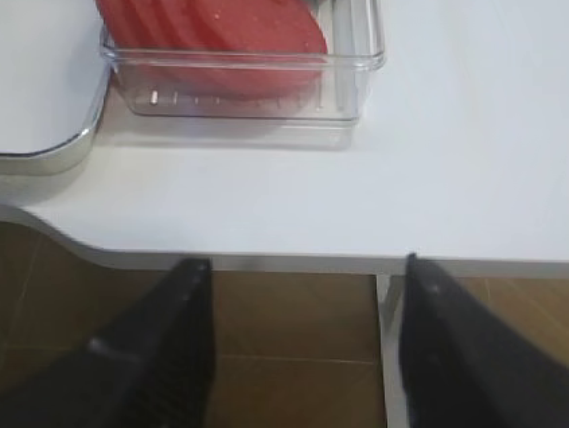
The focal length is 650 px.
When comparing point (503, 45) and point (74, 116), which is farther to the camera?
point (503, 45)

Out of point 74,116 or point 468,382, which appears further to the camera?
point 74,116

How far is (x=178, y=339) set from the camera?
0.314 feet

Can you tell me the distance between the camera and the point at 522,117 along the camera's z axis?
13.88 inches

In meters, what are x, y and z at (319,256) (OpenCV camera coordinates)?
(0.016, 0.019, 0.304)

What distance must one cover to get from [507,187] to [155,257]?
0.577 feet

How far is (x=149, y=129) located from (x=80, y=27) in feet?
0.28

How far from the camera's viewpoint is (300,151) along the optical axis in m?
0.34

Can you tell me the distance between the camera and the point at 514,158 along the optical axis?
0.34 metres

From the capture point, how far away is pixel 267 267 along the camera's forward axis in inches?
12.16

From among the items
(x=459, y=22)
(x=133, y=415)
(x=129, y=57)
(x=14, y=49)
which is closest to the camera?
(x=133, y=415)

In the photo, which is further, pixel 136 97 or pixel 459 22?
pixel 459 22

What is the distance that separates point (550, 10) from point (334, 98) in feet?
0.53

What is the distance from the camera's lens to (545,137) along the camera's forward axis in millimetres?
345

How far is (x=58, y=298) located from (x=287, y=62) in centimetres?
95.1

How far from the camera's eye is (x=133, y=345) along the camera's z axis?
87 millimetres

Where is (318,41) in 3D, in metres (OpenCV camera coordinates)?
(0.018, -0.095, 0.356)

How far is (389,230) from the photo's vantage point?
31.2cm

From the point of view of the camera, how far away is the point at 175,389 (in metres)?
0.10

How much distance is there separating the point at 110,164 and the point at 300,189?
0.310ft

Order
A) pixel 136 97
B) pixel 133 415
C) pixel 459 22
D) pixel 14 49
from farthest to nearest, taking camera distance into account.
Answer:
pixel 459 22 > pixel 14 49 > pixel 136 97 > pixel 133 415

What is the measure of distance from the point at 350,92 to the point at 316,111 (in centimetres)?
2.2

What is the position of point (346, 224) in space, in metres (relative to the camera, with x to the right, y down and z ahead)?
(0.030, 0.005, 0.313)
